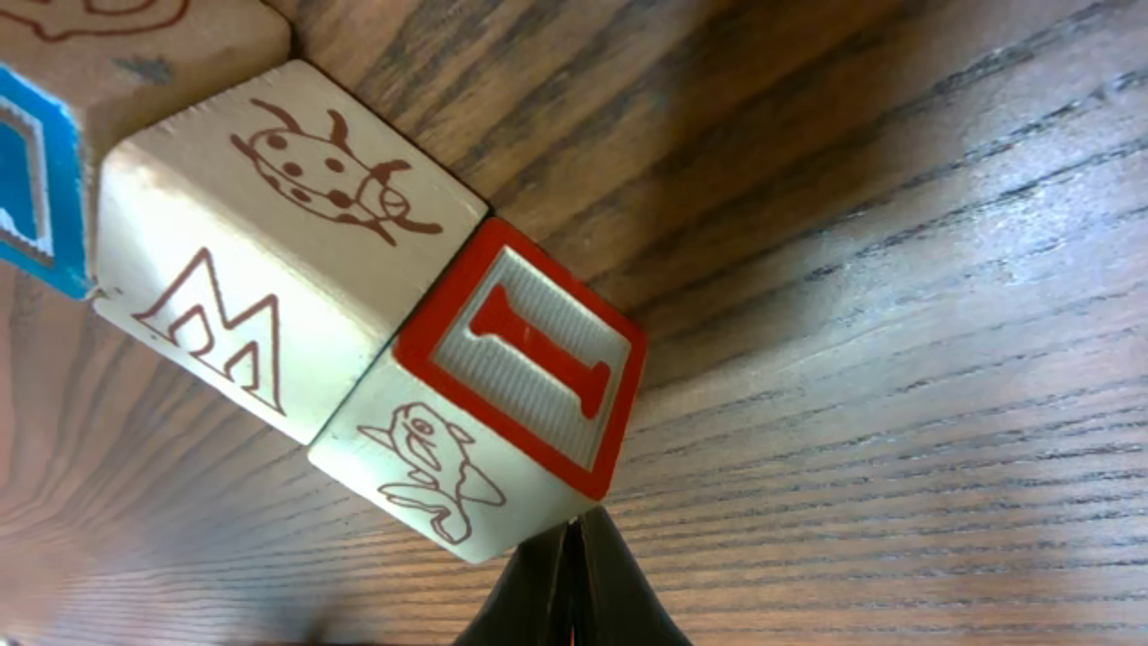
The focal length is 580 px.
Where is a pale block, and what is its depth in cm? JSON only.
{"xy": [289, 225], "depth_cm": 5.9}
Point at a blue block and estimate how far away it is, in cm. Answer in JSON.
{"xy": [42, 167], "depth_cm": 5.3}
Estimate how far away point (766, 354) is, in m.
0.084
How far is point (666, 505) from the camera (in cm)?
11.3
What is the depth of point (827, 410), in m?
0.087
